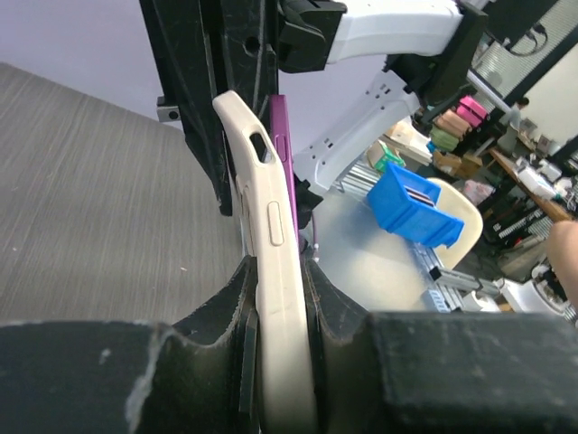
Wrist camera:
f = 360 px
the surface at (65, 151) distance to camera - 528 millimetres.
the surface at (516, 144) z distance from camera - 5563 millimetres.
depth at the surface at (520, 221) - 3642 millimetres.
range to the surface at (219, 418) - 66 millimetres.
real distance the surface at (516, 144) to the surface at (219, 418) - 6683 millimetres.
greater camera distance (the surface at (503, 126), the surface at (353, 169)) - The surface at (503, 126).
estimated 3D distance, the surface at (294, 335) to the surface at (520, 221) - 4287 millimetres.
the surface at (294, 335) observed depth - 84 millimetres.
